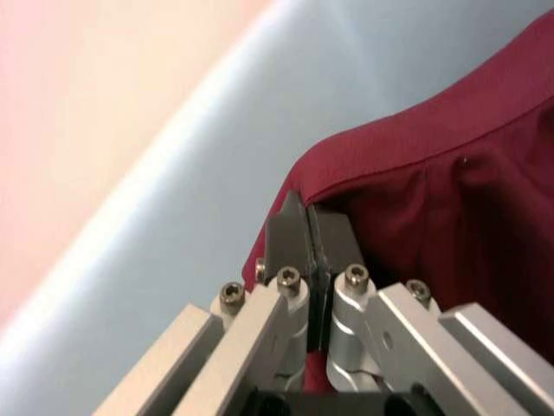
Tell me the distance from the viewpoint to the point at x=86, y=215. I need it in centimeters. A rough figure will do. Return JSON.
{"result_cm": 39}
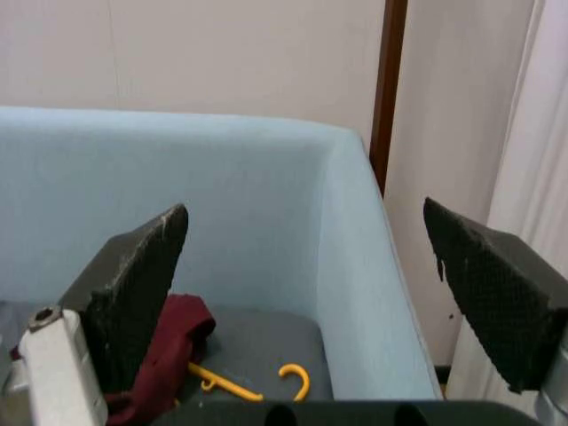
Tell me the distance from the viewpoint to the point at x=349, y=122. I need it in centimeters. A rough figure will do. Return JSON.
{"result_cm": 85}
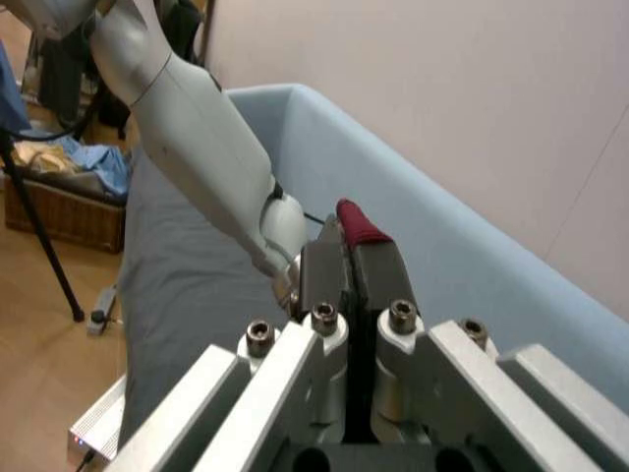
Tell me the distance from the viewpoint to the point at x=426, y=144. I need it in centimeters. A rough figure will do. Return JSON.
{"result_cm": 99}
